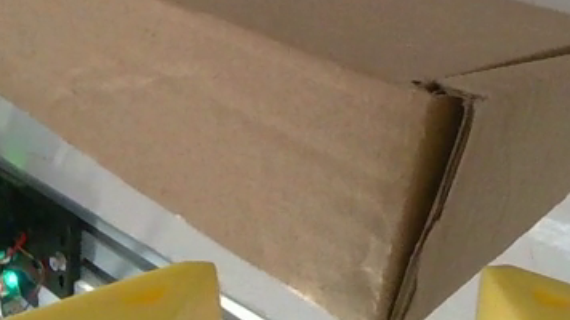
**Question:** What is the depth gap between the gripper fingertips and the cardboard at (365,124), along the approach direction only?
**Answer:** Approx. 1.6 cm

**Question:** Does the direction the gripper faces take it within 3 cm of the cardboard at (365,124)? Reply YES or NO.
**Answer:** YES

